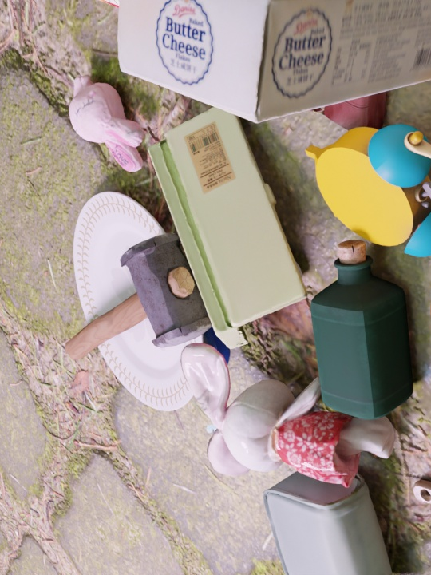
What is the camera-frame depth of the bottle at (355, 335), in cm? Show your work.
Edge pixels: (348, 252), (368, 419)
True span parallel to the image plane ≈ 13.0 cm
Span in pixels = √((368 − 348)² + (419 − 252)²) = 168 px
Focal length ≈ 730 px
Distance from the camera = focal length × true span ÷ span in pixels = 730 × 13.0 ÷ 168 = 56.5 cm
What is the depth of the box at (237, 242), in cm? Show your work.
Edge pixels: (190, 119), (266, 316)
True span parallel to the image plane ≈ 17.9 cm
Span in pixels = √((266 − 190)² + (316 − 119)²) = 211 px
Distance from the camera = focal length × true span ÷ span in pixels = 730 × 17.9 ÷ 211 = 61.9 cm
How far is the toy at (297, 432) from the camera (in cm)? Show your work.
Edge pixels: (182, 369), (396, 436)
True span parallel to the image plane ≈ 19.6 cm
Span in pixels = √((396 − 182)² + (436 − 369)²) = 224 px
Distance from the camera = focal length × true span ÷ span in pixels = 730 × 19.6 ÷ 224 = 63.9 cm
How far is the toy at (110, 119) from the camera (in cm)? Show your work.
Edge pixels: (69, 105), (143, 161)
True span parallel to the image plane ≈ 9.2 cm
Span in pixels = √((143 − 69)² + (161 − 105)²) = 93 px
Distance from the camera = focal length × true span ÷ span in pixels = 730 × 9.2 ÷ 93 = 72.2 cm
